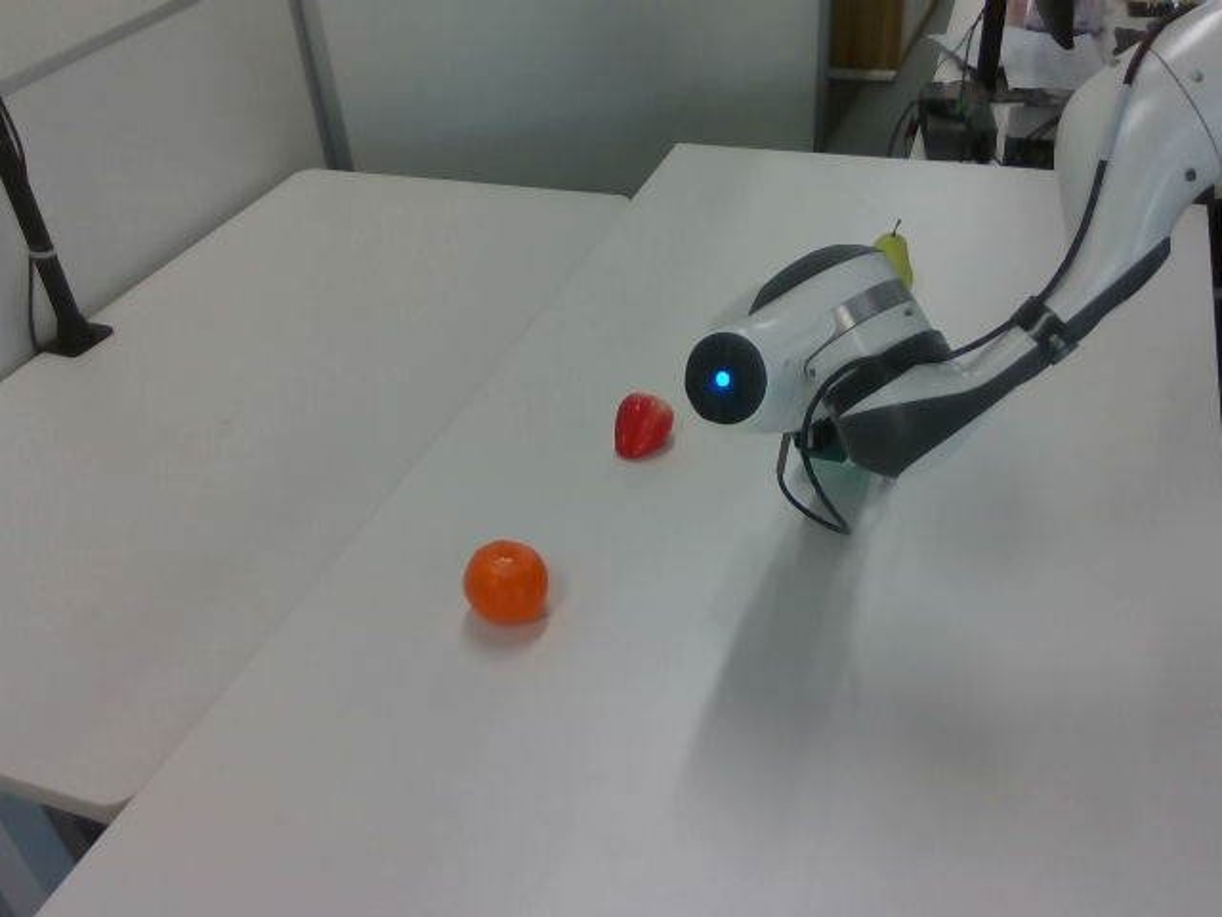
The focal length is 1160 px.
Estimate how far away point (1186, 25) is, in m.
0.759
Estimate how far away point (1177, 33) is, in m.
0.760
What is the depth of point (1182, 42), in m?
0.753
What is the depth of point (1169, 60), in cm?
75.3
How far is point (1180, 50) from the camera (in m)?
0.751
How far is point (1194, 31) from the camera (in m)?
0.752
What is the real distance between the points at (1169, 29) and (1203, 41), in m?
0.031
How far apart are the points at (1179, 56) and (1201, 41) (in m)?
0.016
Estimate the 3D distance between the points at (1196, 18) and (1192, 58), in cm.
3.6
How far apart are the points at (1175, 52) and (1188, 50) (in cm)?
0.8
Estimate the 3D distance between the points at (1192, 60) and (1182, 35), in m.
0.023
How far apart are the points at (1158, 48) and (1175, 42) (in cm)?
1.0
